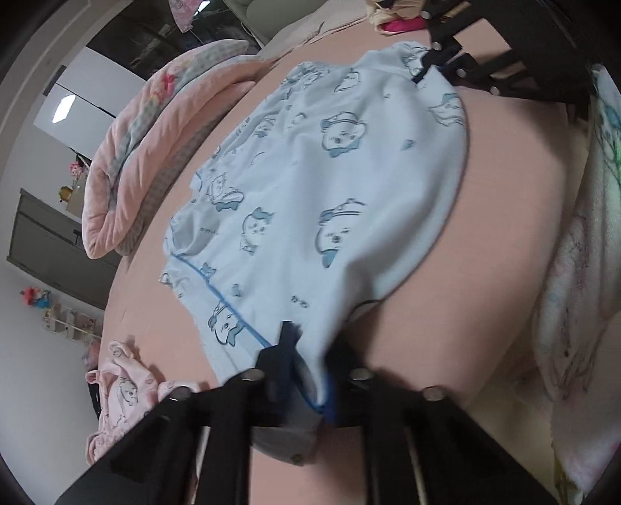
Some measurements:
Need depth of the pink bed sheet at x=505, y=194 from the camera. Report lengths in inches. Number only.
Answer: 2.9
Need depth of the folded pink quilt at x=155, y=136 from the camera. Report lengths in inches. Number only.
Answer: 21.9
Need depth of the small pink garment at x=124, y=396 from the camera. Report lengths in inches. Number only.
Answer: 7.2
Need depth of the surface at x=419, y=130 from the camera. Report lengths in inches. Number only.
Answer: 3.8
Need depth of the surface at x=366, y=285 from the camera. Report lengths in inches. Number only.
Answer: 3.9
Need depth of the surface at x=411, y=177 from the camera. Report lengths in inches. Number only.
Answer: 3.7
